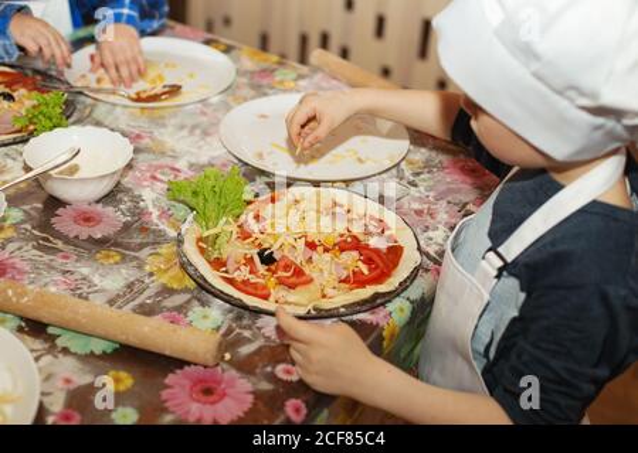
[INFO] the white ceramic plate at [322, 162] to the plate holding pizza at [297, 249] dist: 0.2m
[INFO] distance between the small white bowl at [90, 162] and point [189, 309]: 0.3m
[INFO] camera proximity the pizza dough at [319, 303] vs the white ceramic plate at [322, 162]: the pizza dough
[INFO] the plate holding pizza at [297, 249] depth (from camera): 1.3m
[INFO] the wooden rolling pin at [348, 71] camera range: 1.6m
